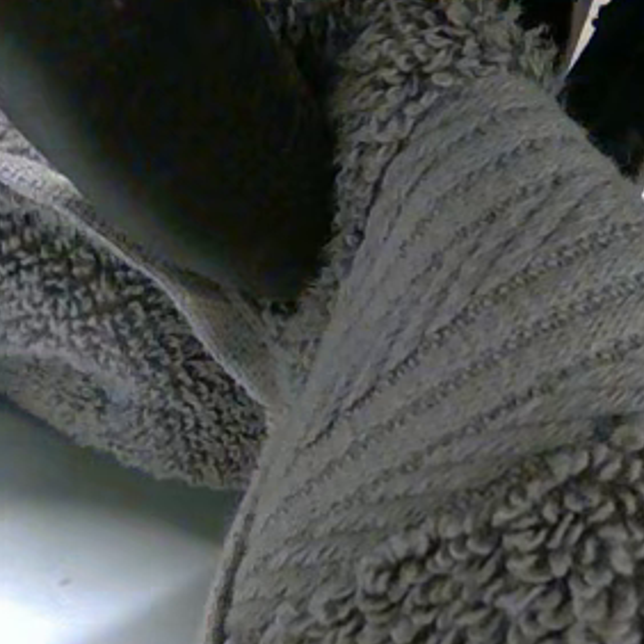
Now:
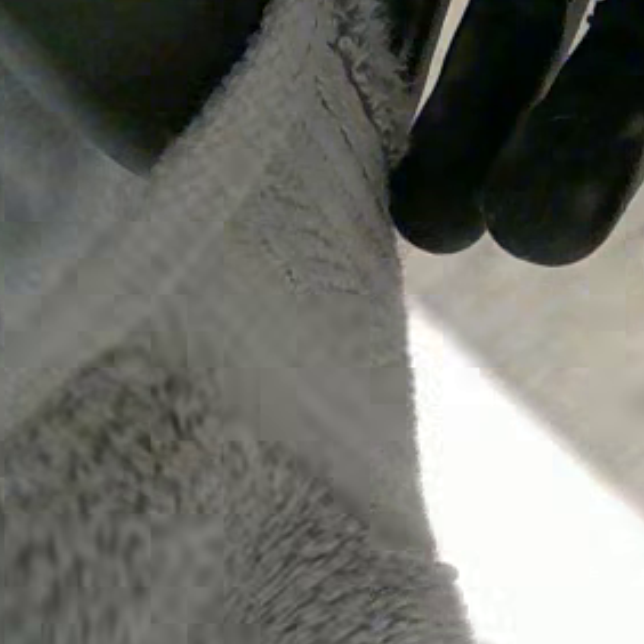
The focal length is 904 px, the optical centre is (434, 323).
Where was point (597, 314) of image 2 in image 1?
out of view
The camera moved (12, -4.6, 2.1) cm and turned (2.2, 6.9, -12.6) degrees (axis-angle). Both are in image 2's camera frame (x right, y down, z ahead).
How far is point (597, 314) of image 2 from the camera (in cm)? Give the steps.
In image 1: out of view, so can't triangulate
Depth ≈ 64.2 cm
